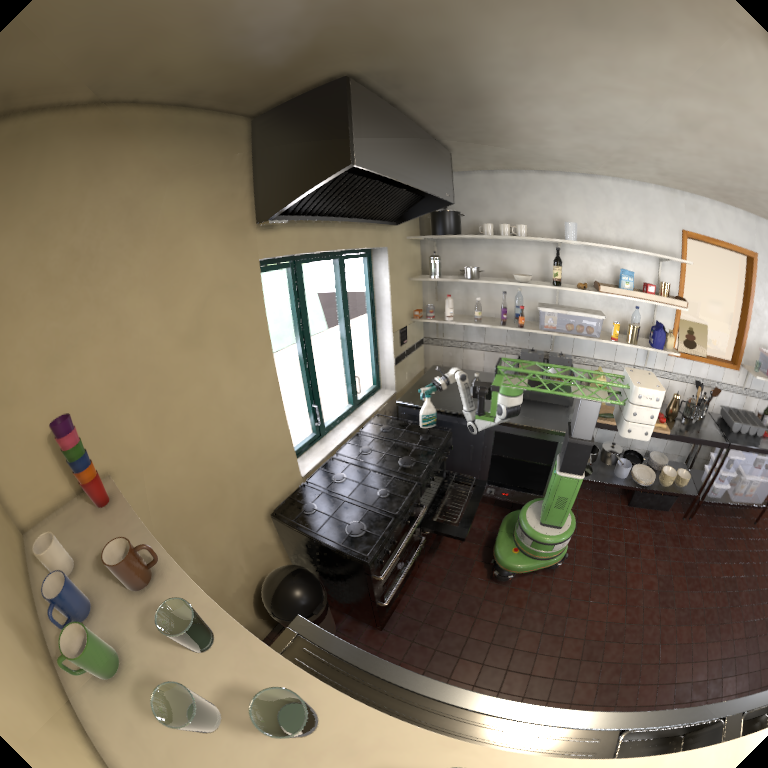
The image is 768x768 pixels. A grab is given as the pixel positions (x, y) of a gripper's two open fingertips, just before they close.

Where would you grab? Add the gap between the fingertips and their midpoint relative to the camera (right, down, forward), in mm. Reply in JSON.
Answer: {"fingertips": [[75, 667], [93, 629]], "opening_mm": 90, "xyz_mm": [-496, 438, 203]}

